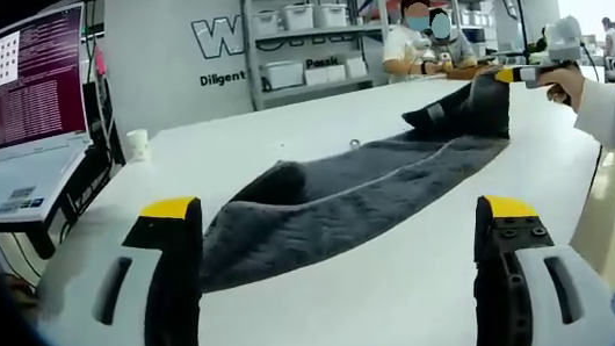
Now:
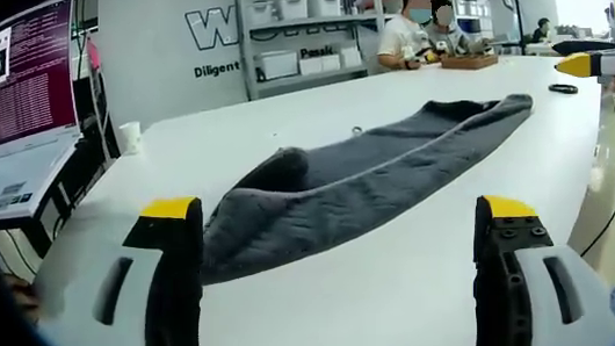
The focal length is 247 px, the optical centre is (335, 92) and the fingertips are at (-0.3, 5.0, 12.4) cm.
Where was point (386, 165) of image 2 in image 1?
[381, 180]
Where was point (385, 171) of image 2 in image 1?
[379, 186]
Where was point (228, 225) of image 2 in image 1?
[225, 237]
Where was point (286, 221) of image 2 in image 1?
[282, 233]
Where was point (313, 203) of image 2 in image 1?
[308, 216]
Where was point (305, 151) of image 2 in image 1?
[302, 165]
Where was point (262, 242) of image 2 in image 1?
[258, 253]
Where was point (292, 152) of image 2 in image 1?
[290, 165]
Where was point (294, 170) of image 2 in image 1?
[292, 182]
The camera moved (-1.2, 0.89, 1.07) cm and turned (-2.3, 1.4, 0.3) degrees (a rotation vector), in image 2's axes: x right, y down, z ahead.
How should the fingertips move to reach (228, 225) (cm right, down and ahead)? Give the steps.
Match in image 1: (225, 237)
Lens distortion: too large to triangulate
Depth ≈ 20.6 cm
Right of the camera ≈ -10.9 cm
Down from the camera ≈ 13.5 cm
Offset = (right, down, depth) - fingertips = (-10.9, 13.5, 20.6) - (-0.3, 5.0, 12.4) = (-10.6, 8.5, 8.2) cm
Between the fingers? no
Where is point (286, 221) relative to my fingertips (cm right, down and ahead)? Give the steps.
Match in image 1: (282, 233)
Lens distortion: too large to triangulate
Depth ≈ 24.6 cm
Right of the camera ≈ -5.5 cm
Down from the camera ≈ 14.5 cm
Offset = (right, down, depth) - fingertips = (-5.5, 14.5, 24.6) - (-0.3, 5.0, 12.4) = (-5.2, 9.5, 12.2) cm
Between the fingers? no
